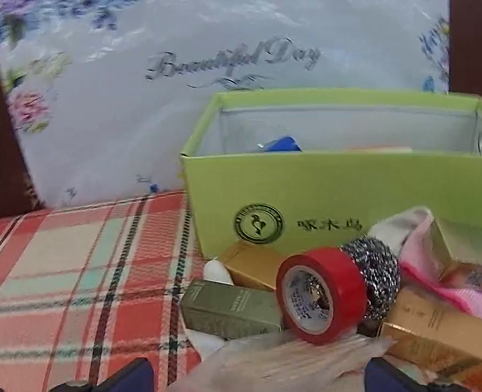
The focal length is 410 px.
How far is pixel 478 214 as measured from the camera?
26.2cm

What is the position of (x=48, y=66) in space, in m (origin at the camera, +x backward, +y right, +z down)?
(-0.374, -0.198, -0.142)

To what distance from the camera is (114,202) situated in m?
0.431

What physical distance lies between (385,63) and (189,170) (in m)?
0.266

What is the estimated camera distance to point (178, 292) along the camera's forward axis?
0.919 feet

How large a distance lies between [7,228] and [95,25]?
23.8 centimetres

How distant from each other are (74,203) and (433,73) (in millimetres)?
439

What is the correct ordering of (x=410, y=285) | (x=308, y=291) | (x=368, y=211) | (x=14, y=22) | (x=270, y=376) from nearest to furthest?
(x=270, y=376)
(x=308, y=291)
(x=410, y=285)
(x=368, y=211)
(x=14, y=22)

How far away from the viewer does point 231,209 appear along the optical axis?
283 mm

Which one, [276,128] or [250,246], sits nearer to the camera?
[250,246]

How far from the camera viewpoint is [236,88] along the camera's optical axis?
1.337 ft

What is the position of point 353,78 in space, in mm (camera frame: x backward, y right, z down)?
(-411, 118, -128)

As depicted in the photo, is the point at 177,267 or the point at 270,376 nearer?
the point at 270,376

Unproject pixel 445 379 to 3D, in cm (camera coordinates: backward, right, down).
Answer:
(-19.1, 11.6, 10.0)

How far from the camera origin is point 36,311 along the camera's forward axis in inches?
10.73

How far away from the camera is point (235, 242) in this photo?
0.951 ft

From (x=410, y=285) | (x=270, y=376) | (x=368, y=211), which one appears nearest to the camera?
(x=270, y=376)

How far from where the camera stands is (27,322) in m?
0.263

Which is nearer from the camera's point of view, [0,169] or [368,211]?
[368,211]

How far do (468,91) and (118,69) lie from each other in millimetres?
393

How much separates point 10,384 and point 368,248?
0.240m

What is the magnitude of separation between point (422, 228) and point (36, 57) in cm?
38.9

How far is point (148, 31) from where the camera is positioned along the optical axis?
1.227 ft
